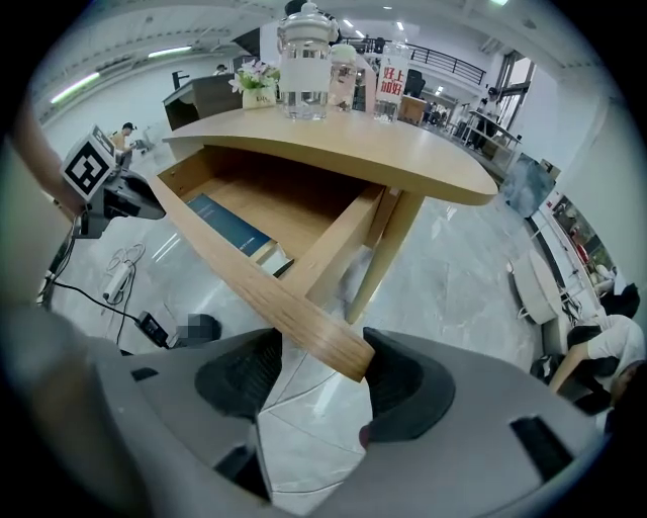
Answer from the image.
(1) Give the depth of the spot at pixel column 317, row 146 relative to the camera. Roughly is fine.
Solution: 104 mm
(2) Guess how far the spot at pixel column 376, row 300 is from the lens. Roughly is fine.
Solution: 493 mm
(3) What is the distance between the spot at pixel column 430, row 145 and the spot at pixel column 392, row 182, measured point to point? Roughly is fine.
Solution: 184 mm
